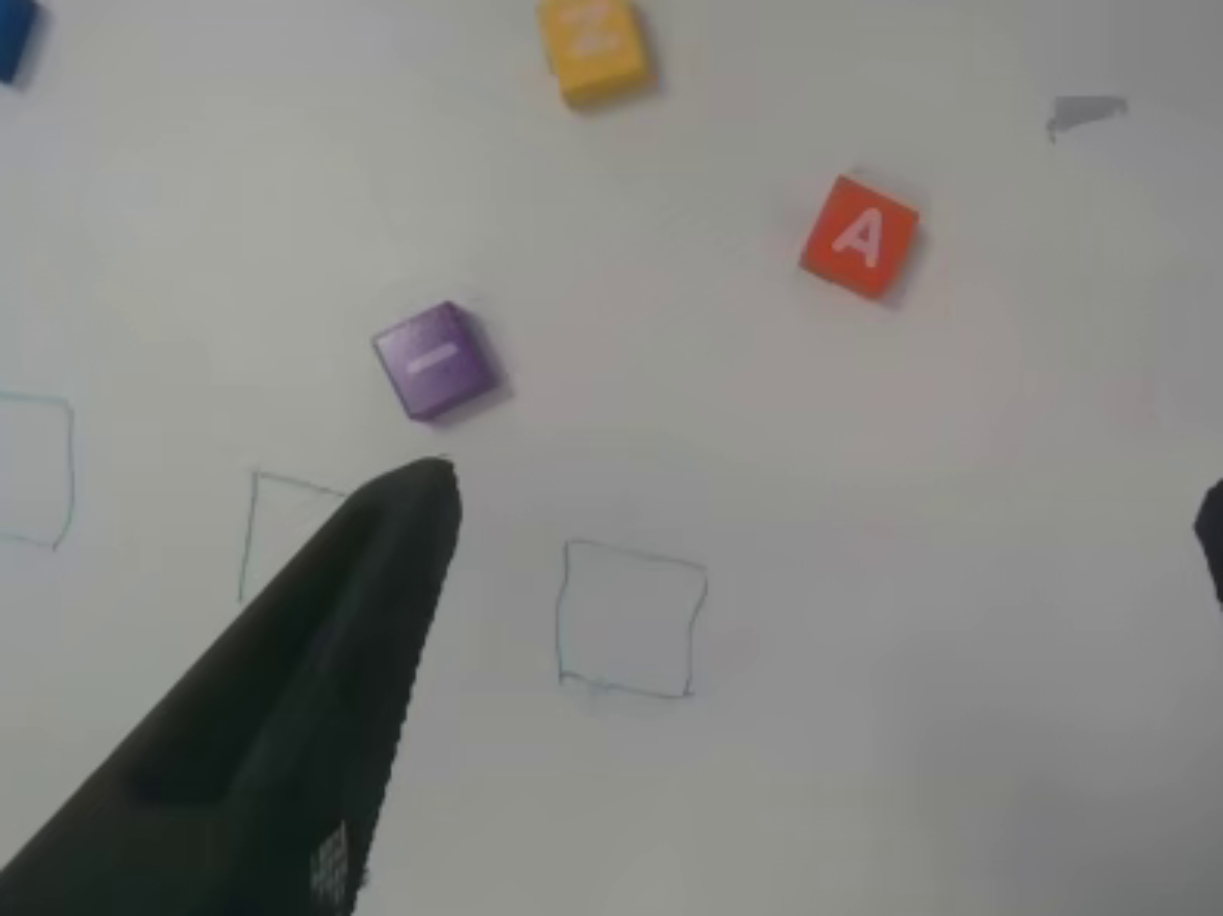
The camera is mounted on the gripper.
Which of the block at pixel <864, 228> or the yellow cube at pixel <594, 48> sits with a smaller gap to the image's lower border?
the block

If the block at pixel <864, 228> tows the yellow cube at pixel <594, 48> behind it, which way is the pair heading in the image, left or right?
right

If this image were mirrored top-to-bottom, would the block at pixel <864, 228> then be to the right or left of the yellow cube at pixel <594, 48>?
right

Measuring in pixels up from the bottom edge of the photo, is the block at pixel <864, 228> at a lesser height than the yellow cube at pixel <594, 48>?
yes

